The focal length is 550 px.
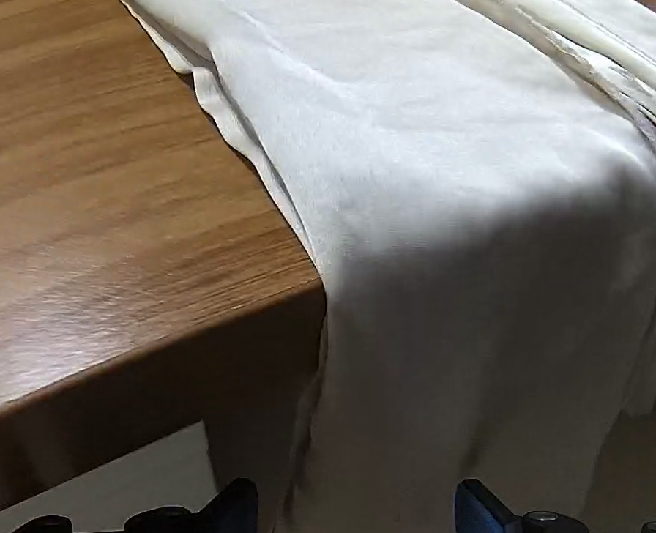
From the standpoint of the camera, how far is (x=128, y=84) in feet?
0.428

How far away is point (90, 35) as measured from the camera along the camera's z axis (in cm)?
15.4

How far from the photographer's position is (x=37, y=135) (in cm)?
11.3

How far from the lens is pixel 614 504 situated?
2.914 feet

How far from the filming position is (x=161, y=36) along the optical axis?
5.79 inches

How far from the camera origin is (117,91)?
12.8cm

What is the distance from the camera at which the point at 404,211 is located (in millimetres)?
93

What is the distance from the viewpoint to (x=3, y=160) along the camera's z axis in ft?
0.348
